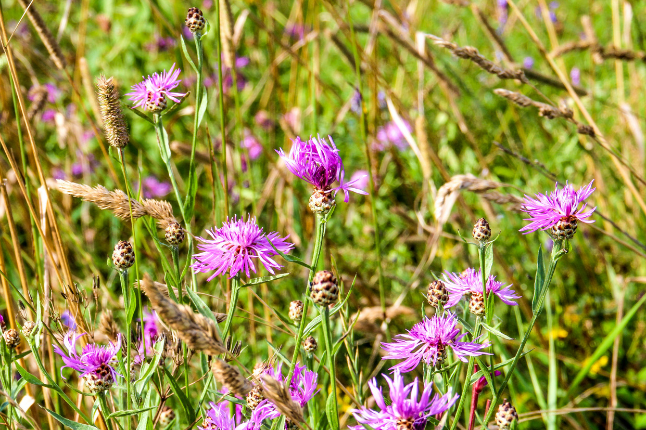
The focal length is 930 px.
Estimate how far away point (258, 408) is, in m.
0.42
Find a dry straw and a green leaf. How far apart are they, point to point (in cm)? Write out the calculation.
Dry straw: pixel (119, 202), depth: about 43.0 cm
Green leaf: pixel (82, 428), depth: about 40.7 cm
Gap across the image: about 10.1 cm
Depth gap = 43.0 - 40.7 = 2.3 cm
Straight-line distance = sqrt(gap across the image^2 + depth gap^2) = sqrt(10.1^2 + 2.3^2) = 10.4 cm
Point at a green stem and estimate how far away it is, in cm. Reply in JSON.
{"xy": [313, 270], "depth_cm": 39.4}
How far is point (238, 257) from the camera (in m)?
0.42
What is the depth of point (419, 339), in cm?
42.3
